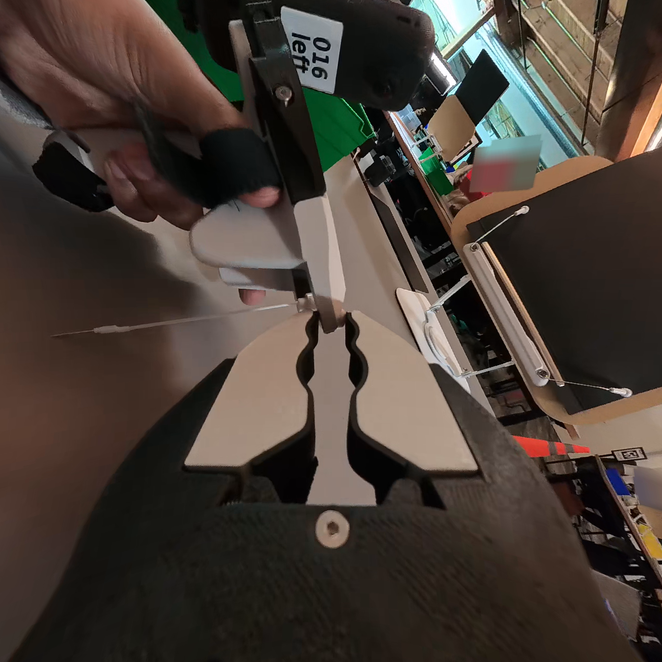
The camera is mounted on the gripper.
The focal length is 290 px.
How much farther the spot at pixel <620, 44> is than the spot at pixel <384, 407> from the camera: 242.9 centimetres.
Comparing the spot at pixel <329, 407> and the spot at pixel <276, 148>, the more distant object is the spot at pixel <329, 407>.
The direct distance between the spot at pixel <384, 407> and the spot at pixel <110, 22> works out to 16.5 centimetres.
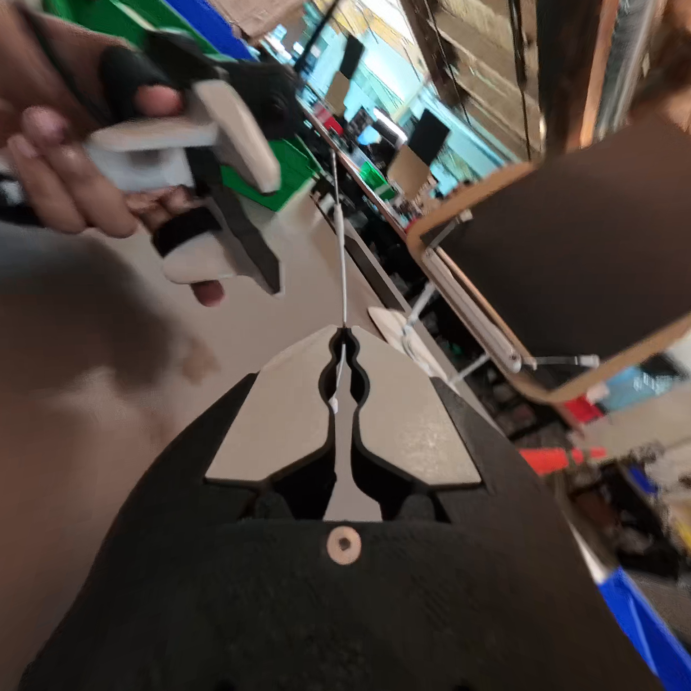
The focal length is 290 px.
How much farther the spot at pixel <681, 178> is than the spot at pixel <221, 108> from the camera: 30.3 centimetres.
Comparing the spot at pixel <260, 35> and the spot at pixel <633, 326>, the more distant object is the spot at pixel <260, 35>.
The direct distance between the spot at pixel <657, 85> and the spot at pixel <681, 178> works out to 465.0 centimetres.
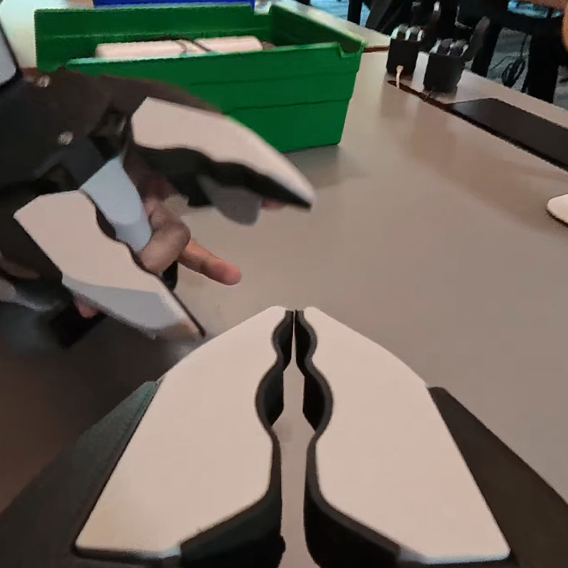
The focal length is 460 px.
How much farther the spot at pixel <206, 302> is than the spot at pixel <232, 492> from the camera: 24.3 centimetres.
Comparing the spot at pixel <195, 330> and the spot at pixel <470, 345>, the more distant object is the spot at pixel <470, 345>.
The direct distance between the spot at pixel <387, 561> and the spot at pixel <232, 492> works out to 2.6 centimetres.
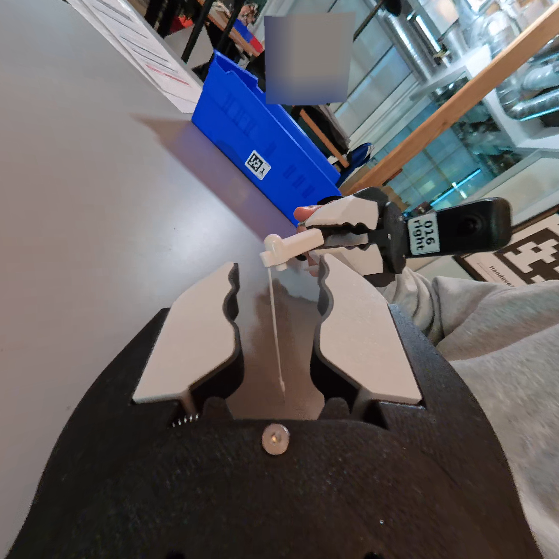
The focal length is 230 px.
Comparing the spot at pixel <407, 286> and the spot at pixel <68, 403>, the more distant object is the spot at pixel <407, 286>.
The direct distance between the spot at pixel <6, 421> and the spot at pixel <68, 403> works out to 1.9 centimetres.
